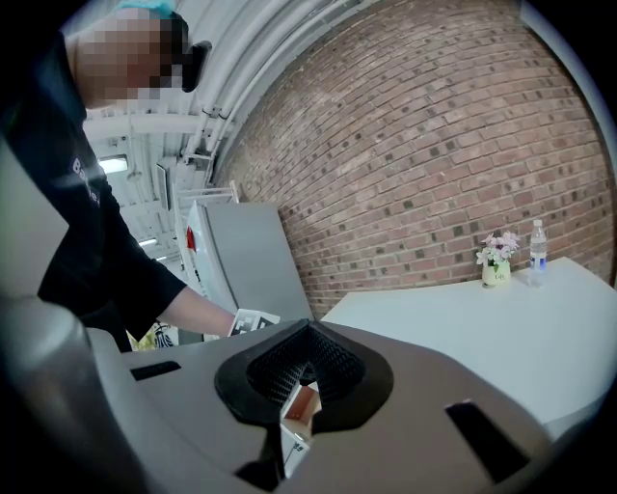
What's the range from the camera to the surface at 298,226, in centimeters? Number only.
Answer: 101.8
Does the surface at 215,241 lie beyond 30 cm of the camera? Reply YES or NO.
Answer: YES.
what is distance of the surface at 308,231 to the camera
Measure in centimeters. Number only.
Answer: 97.2
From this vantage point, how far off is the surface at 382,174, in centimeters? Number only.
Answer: 60.5
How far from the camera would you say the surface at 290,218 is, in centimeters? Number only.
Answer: 104.6
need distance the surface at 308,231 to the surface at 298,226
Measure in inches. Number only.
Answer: 3.6
